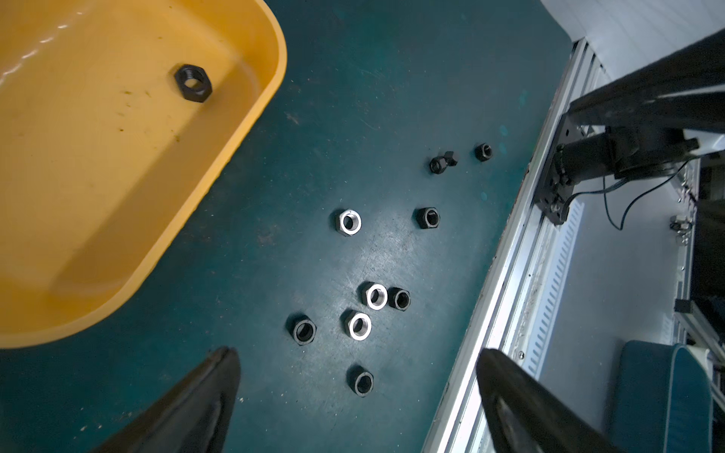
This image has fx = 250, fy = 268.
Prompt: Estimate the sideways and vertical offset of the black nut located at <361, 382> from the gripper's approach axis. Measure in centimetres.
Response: 0.3 cm to the right, 16.0 cm down

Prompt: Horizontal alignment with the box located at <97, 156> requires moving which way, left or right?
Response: left

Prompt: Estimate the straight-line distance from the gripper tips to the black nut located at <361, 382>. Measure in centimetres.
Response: 18.5 cm

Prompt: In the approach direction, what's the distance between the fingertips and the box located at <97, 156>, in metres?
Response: 0.124 m

